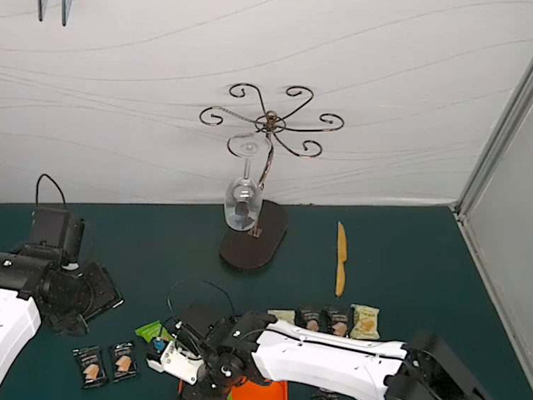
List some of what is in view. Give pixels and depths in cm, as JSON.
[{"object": "black scrolled glass stand", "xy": [251, 250], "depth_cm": 115.5}, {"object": "yellow wooden knife", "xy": [342, 246], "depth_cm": 116.5}]
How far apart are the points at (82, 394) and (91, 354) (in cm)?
7.6
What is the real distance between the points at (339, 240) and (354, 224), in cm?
6.6
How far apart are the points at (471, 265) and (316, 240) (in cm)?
34.2
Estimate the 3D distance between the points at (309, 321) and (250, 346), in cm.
41.4
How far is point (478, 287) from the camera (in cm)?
110.8
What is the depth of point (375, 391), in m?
0.516
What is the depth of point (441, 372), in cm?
51.8
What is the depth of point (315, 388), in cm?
59.3
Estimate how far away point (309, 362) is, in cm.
58.0
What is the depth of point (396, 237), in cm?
119.1
